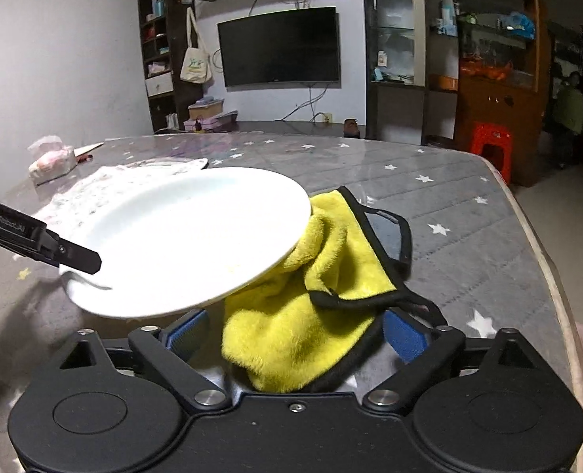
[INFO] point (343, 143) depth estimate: 21 inches
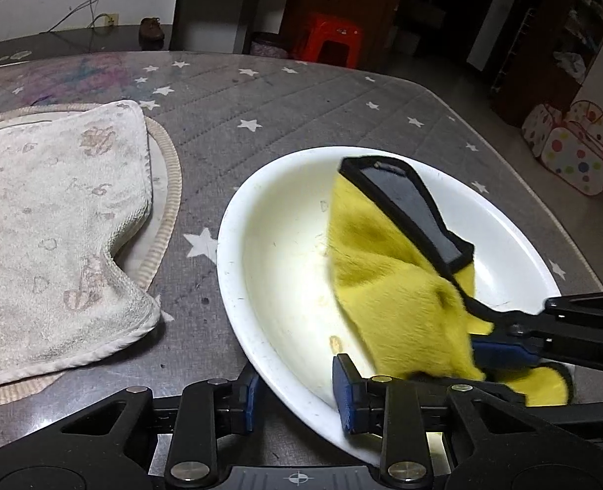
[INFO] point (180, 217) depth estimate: 9 inches
